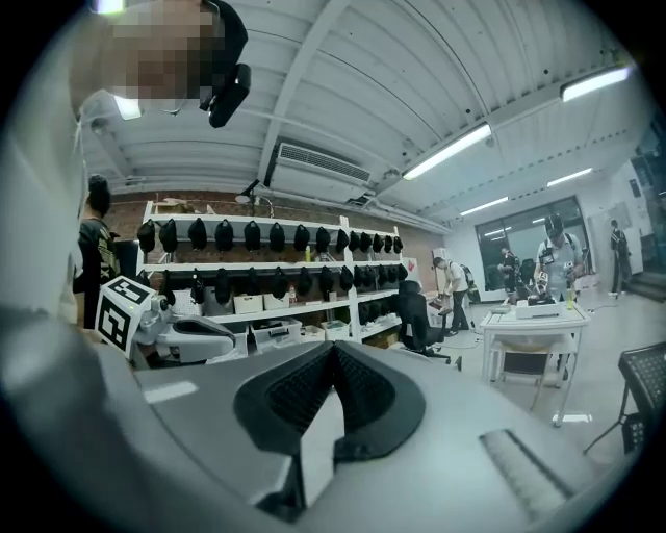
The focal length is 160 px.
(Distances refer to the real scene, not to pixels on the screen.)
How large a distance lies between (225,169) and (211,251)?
3.894 ft

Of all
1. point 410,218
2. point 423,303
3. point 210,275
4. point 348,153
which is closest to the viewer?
point 210,275

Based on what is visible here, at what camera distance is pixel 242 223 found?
1257 millimetres

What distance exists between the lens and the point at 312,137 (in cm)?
150.6

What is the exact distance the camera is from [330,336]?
1.508 m

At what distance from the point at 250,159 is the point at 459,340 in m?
4.103

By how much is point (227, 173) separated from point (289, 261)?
1.608m

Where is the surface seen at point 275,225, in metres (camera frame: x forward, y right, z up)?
(1.328, -0.537, 0.351)

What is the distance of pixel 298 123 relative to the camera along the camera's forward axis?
110.8 cm

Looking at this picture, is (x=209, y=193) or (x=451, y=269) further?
(x=451, y=269)

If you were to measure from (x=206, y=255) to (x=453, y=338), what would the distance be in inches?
150.12

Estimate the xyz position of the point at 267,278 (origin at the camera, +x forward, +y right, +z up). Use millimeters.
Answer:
(1788, -807, -166)

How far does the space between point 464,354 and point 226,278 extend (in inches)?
113.36

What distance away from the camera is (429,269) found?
380.7 centimetres

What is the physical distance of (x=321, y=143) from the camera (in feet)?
5.252

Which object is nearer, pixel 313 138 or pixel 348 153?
pixel 313 138

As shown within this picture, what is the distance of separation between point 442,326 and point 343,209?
2297 mm

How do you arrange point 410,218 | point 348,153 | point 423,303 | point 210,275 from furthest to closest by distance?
point 410,218
point 348,153
point 423,303
point 210,275

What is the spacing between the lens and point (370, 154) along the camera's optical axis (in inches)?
62.57

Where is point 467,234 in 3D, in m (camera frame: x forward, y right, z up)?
(3.861, 3.983, 0.900)

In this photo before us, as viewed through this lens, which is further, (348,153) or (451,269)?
(451,269)

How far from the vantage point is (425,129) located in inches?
53.51

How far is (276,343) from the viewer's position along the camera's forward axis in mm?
1209
